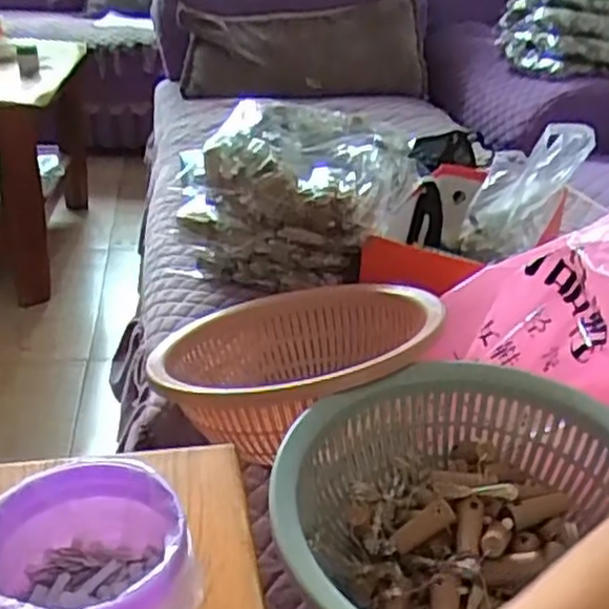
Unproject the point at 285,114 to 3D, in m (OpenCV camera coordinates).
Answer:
(-0.025, -0.244, 0.991)

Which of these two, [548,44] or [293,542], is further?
[548,44]

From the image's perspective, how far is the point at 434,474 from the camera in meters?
0.603

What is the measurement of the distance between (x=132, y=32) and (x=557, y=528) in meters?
2.179

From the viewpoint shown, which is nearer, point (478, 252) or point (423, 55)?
point (478, 252)

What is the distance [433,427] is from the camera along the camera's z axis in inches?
26.42

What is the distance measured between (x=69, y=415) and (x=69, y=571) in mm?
1100

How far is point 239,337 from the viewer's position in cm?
87.3

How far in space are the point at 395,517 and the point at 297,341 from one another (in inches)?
12.34

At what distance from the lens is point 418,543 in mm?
563

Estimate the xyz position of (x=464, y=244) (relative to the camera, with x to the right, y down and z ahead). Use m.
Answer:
(0.218, -0.082, 1.053)

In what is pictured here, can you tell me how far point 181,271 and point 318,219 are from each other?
0.835 ft

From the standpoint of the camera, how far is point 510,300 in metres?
0.736

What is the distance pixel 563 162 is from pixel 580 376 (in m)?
0.365

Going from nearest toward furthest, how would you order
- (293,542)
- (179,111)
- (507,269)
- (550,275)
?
(293,542)
(550,275)
(507,269)
(179,111)

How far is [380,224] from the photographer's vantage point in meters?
0.887

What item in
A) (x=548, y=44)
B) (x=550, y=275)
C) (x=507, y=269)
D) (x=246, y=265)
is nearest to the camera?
(x=550, y=275)

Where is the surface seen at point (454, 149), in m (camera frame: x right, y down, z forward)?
(0.249, -0.258, 1.287)

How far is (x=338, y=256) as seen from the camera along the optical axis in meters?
0.921

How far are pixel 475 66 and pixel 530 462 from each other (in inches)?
55.81

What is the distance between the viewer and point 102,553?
0.452 m

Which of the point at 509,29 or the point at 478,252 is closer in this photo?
the point at 478,252

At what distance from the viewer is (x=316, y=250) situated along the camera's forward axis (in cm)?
92.0
